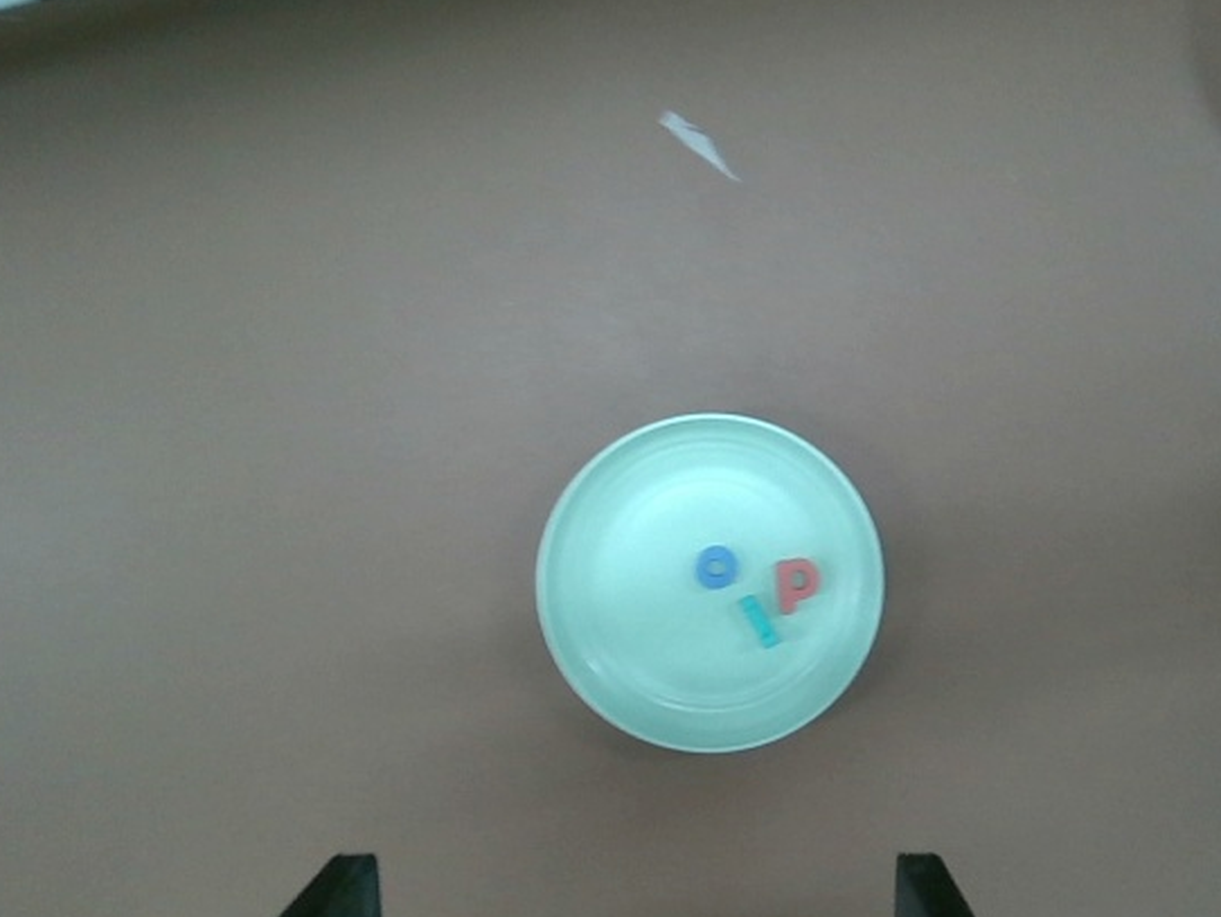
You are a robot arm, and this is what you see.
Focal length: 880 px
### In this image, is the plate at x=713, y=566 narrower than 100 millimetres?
No

